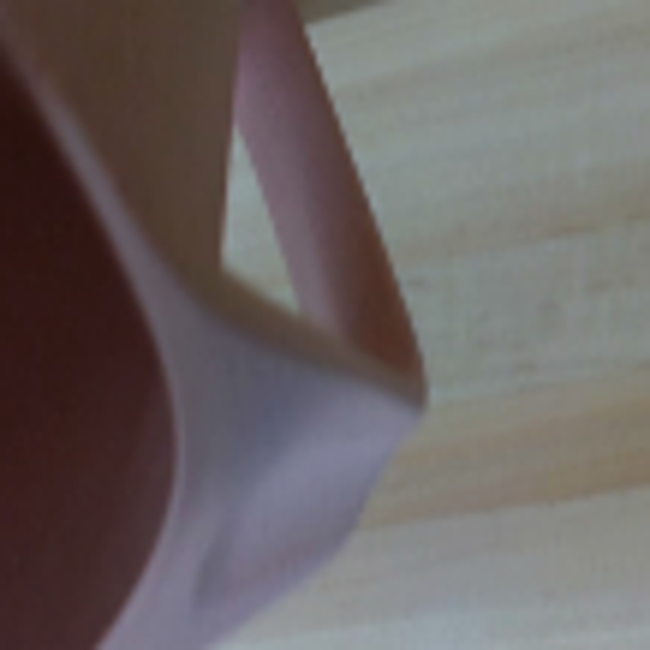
Q: Depth check: which is nearer the camera, the point at (x=605, y=330) or the point at (x=605, y=533)?
(a) the point at (x=605, y=330)
(b) the point at (x=605, y=533)
A: (a)
Q: Estimate the true distance between the point at (x=647, y=617) and the point at (x=605, y=533).
(a) 16.4 centimeters
(b) 10.0 centimeters
(c) 6.1 centimeters
(d) 3.7 centimeters
A: (d)
Q: Which is nearest the camera out of the point at (x=599, y=283) and the point at (x=450, y=456)?
(a) the point at (x=599, y=283)
(b) the point at (x=450, y=456)
A: (a)
Q: Which is at less depth: the point at (x=545, y=223) or the point at (x=647, y=617)?
(a) the point at (x=545, y=223)
(b) the point at (x=647, y=617)
A: (a)
